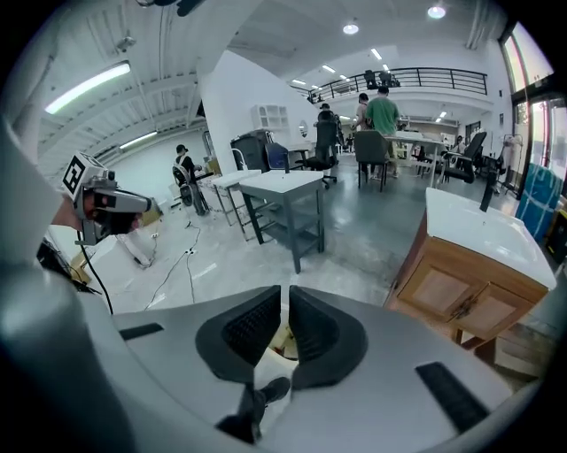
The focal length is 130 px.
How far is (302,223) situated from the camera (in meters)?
1.038

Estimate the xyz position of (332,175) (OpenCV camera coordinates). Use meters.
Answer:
(1.007, -0.980, 2.624)

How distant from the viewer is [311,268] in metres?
1.178

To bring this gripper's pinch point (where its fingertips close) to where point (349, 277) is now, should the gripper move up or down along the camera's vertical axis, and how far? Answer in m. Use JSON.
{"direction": "down", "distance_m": 0.409}

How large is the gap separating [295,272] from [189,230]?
2304 millimetres

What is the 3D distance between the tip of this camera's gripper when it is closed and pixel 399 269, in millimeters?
1088

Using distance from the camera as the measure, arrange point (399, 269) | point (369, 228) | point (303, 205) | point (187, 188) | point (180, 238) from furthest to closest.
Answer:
point (187, 188)
point (180, 238)
point (303, 205)
point (369, 228)
point (399, 269)

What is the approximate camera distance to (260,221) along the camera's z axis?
74.15 inches

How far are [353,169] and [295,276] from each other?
2.943m

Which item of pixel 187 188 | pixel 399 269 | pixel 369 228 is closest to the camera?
pixel 399 269

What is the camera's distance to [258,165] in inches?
79.97

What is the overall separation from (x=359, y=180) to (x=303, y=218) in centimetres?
132.1

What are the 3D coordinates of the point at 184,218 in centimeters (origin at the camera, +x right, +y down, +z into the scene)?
(-252.5, -8.7, 293.9)

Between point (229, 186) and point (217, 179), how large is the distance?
57.1 cm

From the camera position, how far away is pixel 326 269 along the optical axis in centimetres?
113.5

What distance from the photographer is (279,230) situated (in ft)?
4.849

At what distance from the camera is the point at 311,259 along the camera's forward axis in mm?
1270

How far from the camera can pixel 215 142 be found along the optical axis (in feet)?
6.587

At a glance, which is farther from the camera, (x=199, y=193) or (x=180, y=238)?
(x=199, y=193)

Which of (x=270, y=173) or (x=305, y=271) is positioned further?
(x=270, y=173)

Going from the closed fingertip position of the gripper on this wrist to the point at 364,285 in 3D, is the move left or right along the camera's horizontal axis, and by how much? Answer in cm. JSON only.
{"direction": "right", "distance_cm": 64.5}

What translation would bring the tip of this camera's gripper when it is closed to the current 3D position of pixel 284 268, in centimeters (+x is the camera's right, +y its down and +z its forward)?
(1.1, 38.9, 113.2)

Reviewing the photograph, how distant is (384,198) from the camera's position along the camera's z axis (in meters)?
1.434

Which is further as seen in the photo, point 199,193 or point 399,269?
point 199,193

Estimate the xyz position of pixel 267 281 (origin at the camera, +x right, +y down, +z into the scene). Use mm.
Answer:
(-156, 535, 1140)

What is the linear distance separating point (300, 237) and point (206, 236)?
1.589 m

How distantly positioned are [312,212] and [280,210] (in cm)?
34.2
